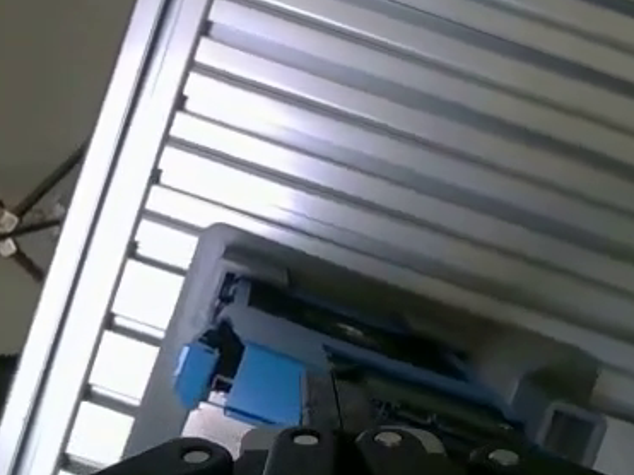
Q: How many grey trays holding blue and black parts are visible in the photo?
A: There is one such tray.
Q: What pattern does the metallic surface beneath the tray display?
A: Parallel ridges and grooves
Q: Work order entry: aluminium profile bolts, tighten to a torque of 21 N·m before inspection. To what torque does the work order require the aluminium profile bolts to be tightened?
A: 21 N·m
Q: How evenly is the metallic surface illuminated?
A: The lighting is uneven, with bright, overexposed glare on the left and darker areas towards the right.
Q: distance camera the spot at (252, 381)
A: 194 mm
